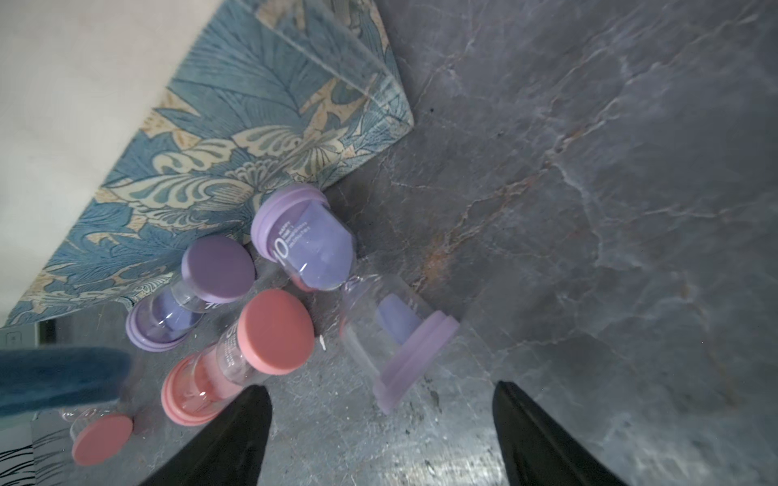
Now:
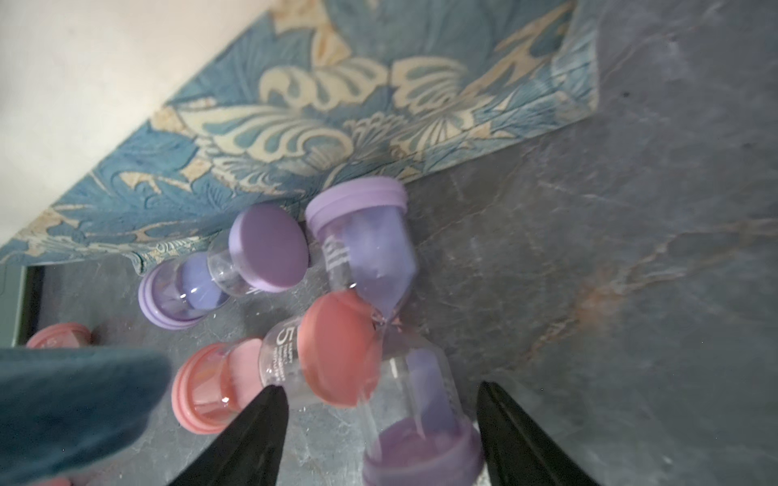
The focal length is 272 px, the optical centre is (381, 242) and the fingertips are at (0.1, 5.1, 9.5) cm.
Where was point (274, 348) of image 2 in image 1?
[225, 341]
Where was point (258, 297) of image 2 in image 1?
[224, 312]
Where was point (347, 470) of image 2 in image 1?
[304, 432]
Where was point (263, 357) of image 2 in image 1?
[219, 351]
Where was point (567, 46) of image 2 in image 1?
[369, 91]
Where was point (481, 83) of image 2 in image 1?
[315, 127]
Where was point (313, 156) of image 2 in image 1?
[218, 197]
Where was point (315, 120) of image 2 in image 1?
[202, 176]
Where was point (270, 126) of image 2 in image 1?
[174, 186]
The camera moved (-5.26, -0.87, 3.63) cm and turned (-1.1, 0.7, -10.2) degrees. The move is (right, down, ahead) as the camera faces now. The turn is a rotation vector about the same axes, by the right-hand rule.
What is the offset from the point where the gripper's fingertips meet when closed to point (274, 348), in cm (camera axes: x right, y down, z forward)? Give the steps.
Same point in image 1: (225, 341)
Lens distortion: small
Without the rotation = (225, 341) rotated by (1.1, -0.7, 10.2) degrees = (207, 306)
Shift in x = 207 - 274 = -67 px
Pixels from centre = 207 - 381 = -174 px
Depth = (focal length * move right - pixels from centre * move ahead) / shift = (272 * (-5.26) - (-174) * 3.63) / (-67) = (-1430.72 - (-631.62)) / (-67) = -799.1 / (-67) = 11.9 cm
Right of the camera ~ -4.7 cm
Down from the camera ~ 4.3 cm
From the fingertips = (right, down, depth) - fingertips = (-4.7, 4.3, 11.9) - (0.1, 5.1, 9.5) = (-4.8, -0.8, 2.4) cm
If I closed now, would that point be between the fingertips? no
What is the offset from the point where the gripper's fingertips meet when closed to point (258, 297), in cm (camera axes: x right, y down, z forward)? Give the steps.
Same point in image 1: (224, 312)
Lens distortion: small
Without the rotation = (224, 312) rotated by (1.1, -0.7, 10.2) degrees = (211, 278)
Shift in x = 211 - 258 = -47 px
Pixels from centre = 211 - 381 = -170 px
Depth = (focal length * move right - pixels from centre * move ahead) / shift = (272 * (-5.26) - (-170) * 3.63) / (-47) = (-1430.72 - (-617.1)) / (-47) = -813.62 / (-47) = 17.3 cm
Right of the camera ~ -7.8 cm
Down from the camera ~ 3.3 cm
From the fingertips = (right, down, depth) - fingertips = (-7.8, 3.3, 17.3) - (0.1, 5.1, 9.5) = (-7.9, -1.8, 7.8) cm
If I closed now, would that point be between the fingertips? no
